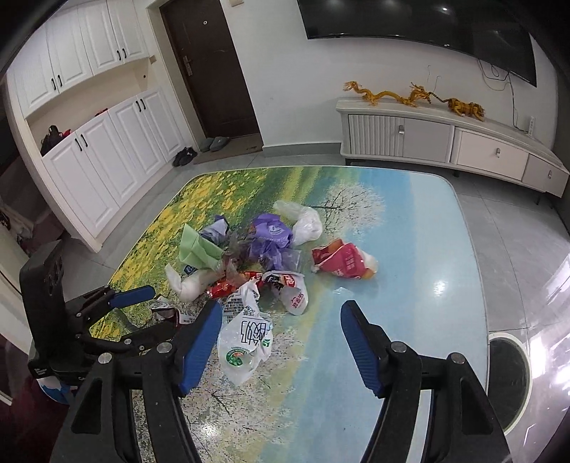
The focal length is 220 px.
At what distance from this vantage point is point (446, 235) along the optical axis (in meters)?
0.234

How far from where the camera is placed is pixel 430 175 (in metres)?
0.321

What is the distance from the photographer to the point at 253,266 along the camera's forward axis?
27.5 cm

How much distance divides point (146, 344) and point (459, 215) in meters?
0.420

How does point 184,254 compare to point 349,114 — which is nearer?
point 184,254

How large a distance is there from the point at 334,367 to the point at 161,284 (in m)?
0.264

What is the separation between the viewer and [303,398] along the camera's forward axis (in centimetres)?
16.2

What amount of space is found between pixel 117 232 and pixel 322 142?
5.831 ft

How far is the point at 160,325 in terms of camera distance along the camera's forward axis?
16.9 centimetres

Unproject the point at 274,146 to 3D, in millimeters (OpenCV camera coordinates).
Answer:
(-53, -754, 1497)

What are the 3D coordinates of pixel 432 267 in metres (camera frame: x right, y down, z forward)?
(0.178, 0.022, 0.213)

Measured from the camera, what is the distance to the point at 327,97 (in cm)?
109.5

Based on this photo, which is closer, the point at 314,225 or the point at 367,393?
the point at 367,393

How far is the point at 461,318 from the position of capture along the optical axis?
16.4 centimetres

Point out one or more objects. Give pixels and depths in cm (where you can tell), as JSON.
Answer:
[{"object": "black liner", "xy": [508, 374]}, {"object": "red wrapper", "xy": [344, 264], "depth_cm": 22.2}, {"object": "white TV cabinet", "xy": [445, 139], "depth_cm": 79.1}, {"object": "white printed bag", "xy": [246, 342], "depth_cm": 17.0}]

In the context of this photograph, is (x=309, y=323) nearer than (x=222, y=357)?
No

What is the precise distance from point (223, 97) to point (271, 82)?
0.988 meters

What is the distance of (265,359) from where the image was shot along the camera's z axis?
177mm
